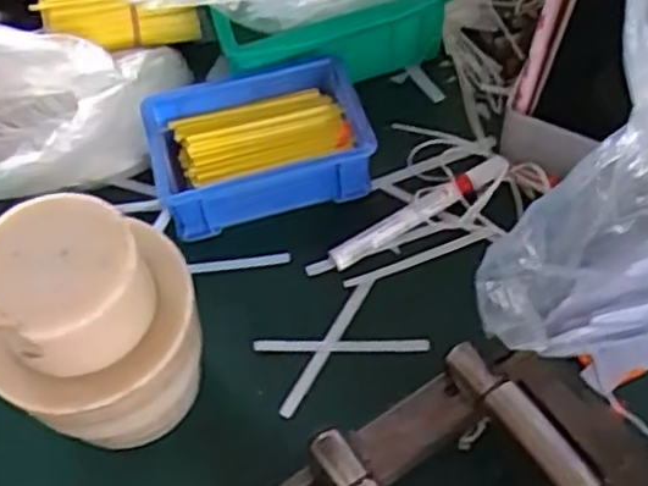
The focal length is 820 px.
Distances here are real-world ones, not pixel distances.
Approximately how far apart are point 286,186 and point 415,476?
0.208 meters

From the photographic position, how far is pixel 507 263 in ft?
1.538

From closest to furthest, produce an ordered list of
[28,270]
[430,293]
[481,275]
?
[28,270], [481,275], [430,293]

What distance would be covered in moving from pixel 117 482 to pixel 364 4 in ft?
1.193

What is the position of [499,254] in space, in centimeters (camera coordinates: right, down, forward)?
(10.2, 0.7, 47.1)

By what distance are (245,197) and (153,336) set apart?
0.162 m

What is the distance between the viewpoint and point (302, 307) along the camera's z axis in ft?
1.769

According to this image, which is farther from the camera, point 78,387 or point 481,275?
point 481,275

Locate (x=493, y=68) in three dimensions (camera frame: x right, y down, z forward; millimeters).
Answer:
(134, -137, 642)

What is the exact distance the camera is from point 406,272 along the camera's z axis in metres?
0.553

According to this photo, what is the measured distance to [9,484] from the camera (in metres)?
0.498

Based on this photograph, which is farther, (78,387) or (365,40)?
(365,40)

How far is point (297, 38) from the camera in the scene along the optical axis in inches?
22.46

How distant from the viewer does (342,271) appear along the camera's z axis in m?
0.552

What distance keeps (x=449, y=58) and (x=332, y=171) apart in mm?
160

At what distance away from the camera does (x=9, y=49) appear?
23.63 inches

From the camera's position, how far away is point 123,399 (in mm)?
413

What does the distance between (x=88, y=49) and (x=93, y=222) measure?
0.225m

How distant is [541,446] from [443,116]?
10.68 inches

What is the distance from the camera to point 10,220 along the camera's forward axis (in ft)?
1.349

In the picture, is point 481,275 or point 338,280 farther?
point 338,280

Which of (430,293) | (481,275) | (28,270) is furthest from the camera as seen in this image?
(430,293)

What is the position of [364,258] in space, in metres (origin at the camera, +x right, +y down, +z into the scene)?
(0.027, 0.010, 0.552)
